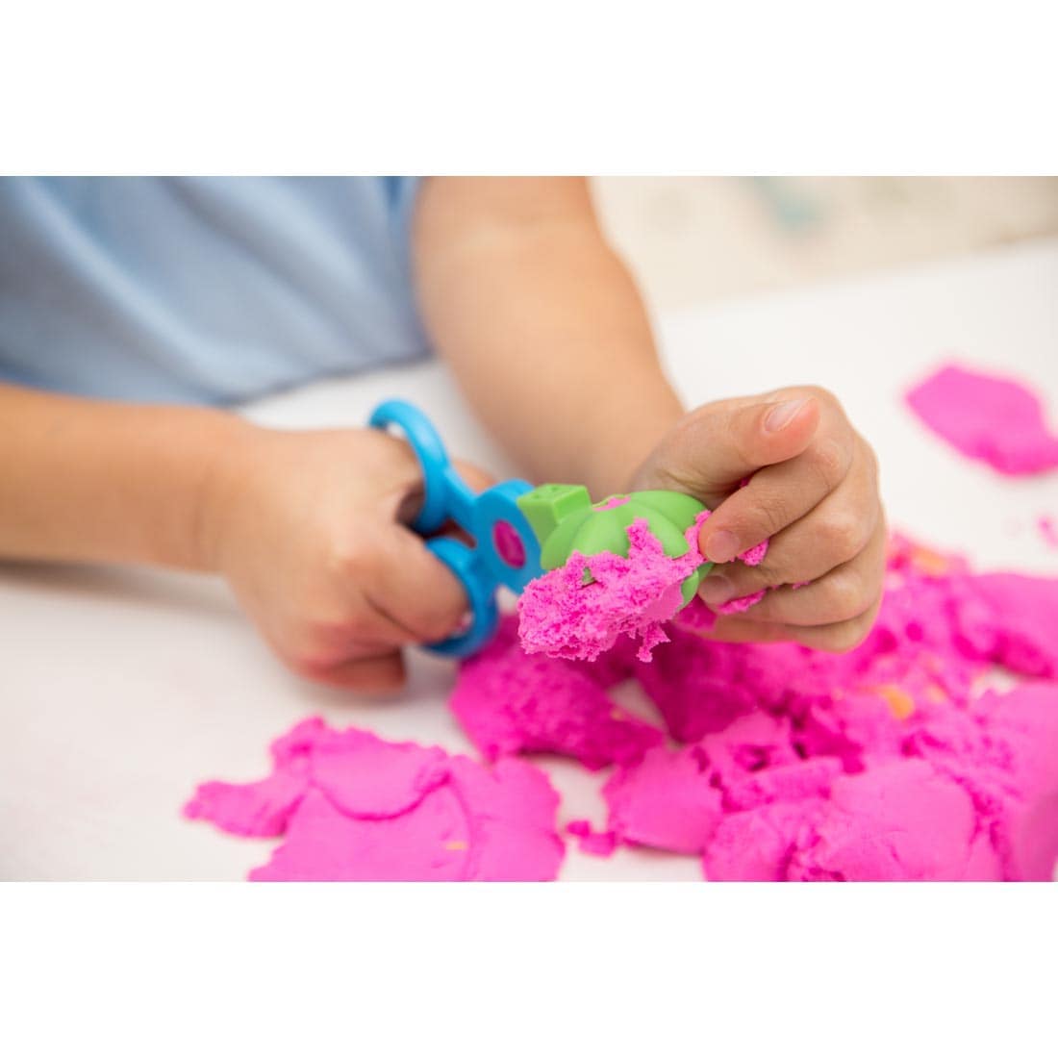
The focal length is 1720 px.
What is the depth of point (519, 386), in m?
0.604
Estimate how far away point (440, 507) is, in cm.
53.0
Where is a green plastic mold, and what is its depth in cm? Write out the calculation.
Location: (609, 522)
Opposite edges: (521, 512), (710, 563)
Size in the image = √((710 − 521)² + (563 − 512)²) = 196 px
Physical size ≈ 5.1 cm
Distance from the camera = focal length × physical size / size in the image = 1720 × 5.1 / 196 = 44.8 cm
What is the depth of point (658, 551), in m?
0.439
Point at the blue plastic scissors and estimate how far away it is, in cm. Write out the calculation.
Location: (472, 516)
Opposite edges: (406, 402), (495, 628)
Size in the image = √((495 − 406)² + (628 − 402)²) = 243 px
Physical size ≈ 7.3 cm
Distance from the camera = focal length × physical size / size in the image = 1720 × 7.3 / 243 = 51.7 cm
